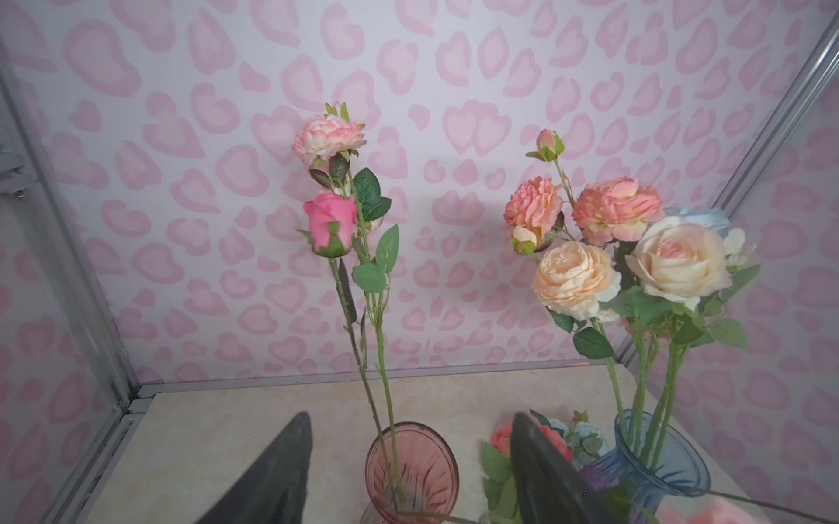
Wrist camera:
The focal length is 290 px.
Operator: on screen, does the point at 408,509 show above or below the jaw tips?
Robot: Below.
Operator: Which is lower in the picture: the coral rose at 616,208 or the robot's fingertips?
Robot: The robot's fingertips.
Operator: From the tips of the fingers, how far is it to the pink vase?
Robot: 28.9 centimeters.
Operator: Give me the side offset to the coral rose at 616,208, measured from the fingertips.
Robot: Right by 20.3 centimeters.
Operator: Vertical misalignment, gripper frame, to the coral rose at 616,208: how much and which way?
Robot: Up by 0.4 centimeters.
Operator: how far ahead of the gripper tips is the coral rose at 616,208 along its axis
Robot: 20.9 centimeters.
